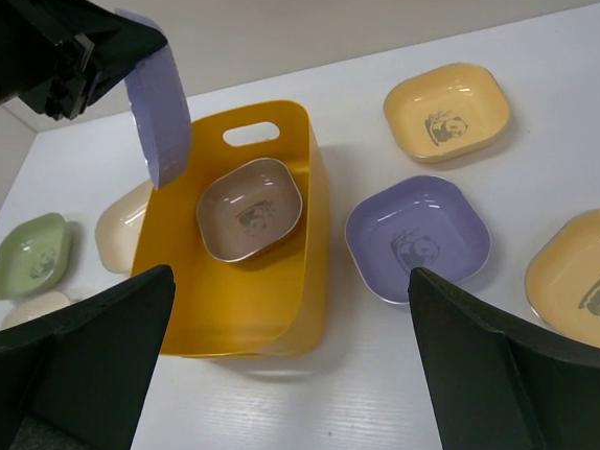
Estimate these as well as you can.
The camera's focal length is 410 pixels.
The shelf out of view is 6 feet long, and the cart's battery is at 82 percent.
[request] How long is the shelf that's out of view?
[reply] 6 feet
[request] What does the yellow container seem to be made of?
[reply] It seems to be made of plastic.
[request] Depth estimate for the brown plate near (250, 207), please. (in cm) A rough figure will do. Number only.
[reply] 59
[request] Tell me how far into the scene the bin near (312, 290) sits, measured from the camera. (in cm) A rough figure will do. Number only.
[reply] 41
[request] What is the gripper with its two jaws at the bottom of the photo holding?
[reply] Nothing, it's empty.
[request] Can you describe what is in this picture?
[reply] Several coloured dishes with panda pictures are spread on a white table around a yellow bin with one dish inside, with black gripper parts in view.
